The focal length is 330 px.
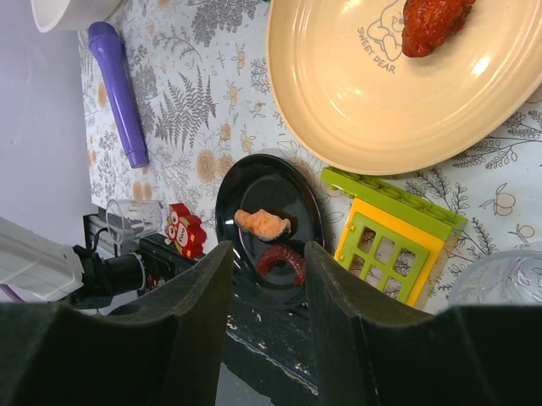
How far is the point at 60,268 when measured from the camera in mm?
424

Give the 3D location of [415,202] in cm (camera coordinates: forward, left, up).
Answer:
(21.9, -9.5, 0.3)

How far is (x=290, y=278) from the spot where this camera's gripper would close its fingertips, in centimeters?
16.7

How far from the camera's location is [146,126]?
50.8 cm

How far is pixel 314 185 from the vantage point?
0.290 m

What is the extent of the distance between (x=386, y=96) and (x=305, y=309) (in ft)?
0.682

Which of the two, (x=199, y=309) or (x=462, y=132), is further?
(x=462, y=132)

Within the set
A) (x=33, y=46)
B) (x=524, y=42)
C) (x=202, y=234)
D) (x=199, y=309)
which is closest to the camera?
(x=199, y=309)

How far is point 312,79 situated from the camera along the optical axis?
26.8 cm

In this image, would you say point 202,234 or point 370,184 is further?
point 202,234

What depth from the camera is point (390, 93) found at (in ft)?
0.747

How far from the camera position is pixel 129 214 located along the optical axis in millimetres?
451

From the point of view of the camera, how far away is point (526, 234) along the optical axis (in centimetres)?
18.7

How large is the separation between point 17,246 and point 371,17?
1.358 feet

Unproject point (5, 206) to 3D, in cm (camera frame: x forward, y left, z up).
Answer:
(66.5, 53.8, 0.0)

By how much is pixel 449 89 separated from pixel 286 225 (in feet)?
0.543

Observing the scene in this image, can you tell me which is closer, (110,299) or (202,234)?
(202,234)

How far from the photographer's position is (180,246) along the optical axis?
0.439 metres

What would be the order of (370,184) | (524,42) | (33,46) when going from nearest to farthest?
(524,42), (370,184), (33,46)

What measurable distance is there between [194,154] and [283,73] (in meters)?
0.188

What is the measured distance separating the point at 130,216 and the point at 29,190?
1.301 feet

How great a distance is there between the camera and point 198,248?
42.8 centimetres

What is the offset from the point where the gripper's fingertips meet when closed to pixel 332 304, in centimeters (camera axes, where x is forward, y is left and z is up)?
(-6.8, -1.6, -0.5)

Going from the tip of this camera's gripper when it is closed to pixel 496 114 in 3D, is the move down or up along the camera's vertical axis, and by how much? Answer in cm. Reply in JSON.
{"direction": "up", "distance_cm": 6.8}

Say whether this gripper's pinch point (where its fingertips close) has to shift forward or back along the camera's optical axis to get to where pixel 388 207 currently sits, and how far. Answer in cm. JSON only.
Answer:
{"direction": "forward", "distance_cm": 6.2}

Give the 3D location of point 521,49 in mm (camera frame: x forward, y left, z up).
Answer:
(173, -132, 83)

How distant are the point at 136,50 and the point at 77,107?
12.53 inches
